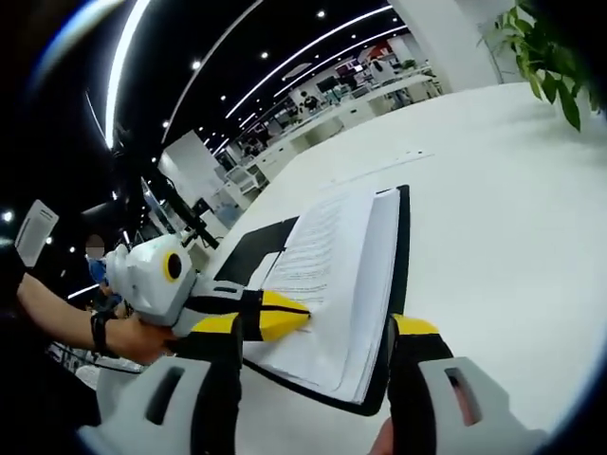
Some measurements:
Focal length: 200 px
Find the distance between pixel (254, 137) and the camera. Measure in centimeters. 469.4cm
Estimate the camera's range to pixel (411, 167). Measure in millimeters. 338mm
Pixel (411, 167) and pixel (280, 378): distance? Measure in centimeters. 40.0cm
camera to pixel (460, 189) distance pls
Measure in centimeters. 22.2cm
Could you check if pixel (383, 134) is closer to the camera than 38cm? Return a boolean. False
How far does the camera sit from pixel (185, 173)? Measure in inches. 146.1in
